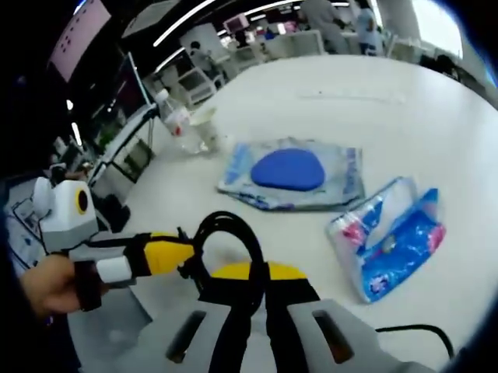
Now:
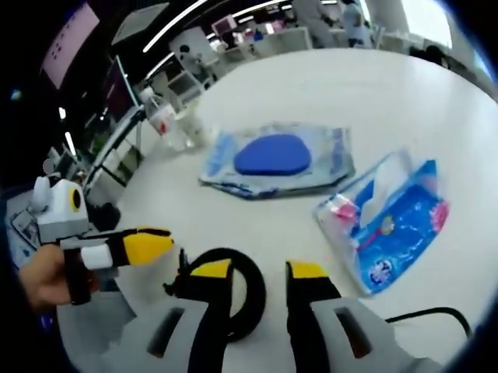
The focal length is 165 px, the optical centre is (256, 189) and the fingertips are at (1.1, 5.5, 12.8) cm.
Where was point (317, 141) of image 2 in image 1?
[331, 159]
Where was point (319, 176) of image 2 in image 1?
[332, 194]
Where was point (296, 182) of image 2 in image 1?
[311, 199]
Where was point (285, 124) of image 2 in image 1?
[302, 139]
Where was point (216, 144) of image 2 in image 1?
[233, 153]
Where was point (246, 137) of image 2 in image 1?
[263, 149]
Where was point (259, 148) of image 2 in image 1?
[276, 161]
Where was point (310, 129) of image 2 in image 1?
[325, 146]
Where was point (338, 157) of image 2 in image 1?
[351, 177]
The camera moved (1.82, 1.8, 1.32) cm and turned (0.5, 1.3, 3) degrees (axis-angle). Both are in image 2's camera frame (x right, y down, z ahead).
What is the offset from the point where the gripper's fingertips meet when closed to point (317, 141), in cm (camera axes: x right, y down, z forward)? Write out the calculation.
In image 1: (331, 159)
Lens distortion: small
Corrected for the turn = (331, 159) rotated by (-0.5, -1.3, -3) degrees = (325, 157)
Parallax in y = 157 - 141 = 16 px
Pixels from centre = 157 - 189 = -32 px
Depth = (focal length × move down - pixels from centre × move ahead) / parallax = (165 × 1.8 - (-32) × 1.32) / 16 = (297 - (-42.24)) / 16 = 339.24 / 16 = 21.2 cm
Right of the camera ≈ 8.4 cm
Down from the camera ≈ -6.7 cm
Offset = (right, down, depth) - fingertips = (8.4, -6.7, 21.2) - (1.1, 5.5, 12.8) = (7.3, -12.2, 8.4) cm
Would the fingertips close on that exact spot? no
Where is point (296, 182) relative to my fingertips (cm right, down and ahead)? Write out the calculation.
In image 1: (311, 199)
Lens distortion: small
Corrected for the turn = (311, 199) rotated by (-0.5, -1.3, -3) degrees = (307, 198)
Parallax in y = 198 - 182 = 16 px
Pixels from centre = 198 - 189 = 9 px
Depth = (focal length × move down - pixels from centre × move ahead) / parallax = (165 × 1.8 - 9 × 1.32) / 16 = (297 - 11.88) / 16 = 285.12 / 16 = 17.8 cm
Right of the camera = (x - centre x) × depth / focal length = (296 - 256) × 17.8 / 165 = 4.3 cm
Down from the camera = (y - centre y) × depth / focal length = (182 - 189) × 17.8 / 165 = -0.8 cm
Offset = (right, down, depth) - fingertips = (4.3, -0.8, 17.8) - (1.1, 5.5, 12.8) = (3.2, -6.3, 5.0) cm
Would the fingertips close on that exact spot? no
